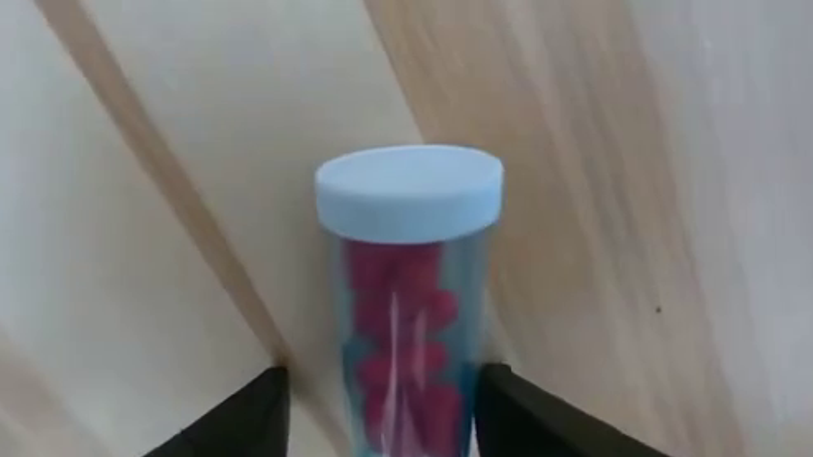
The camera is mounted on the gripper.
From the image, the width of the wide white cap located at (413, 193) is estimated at 27 millimetres.
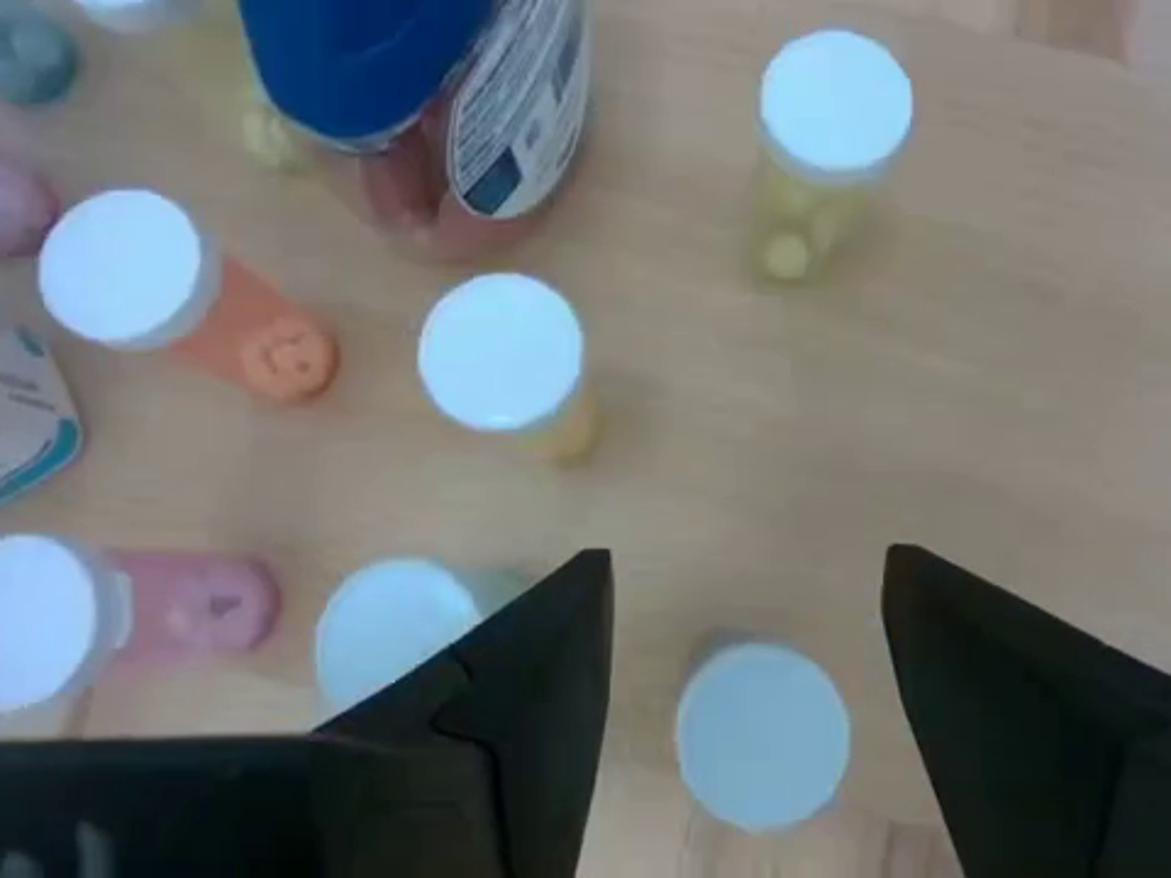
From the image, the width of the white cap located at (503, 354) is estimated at 26 millimetres.
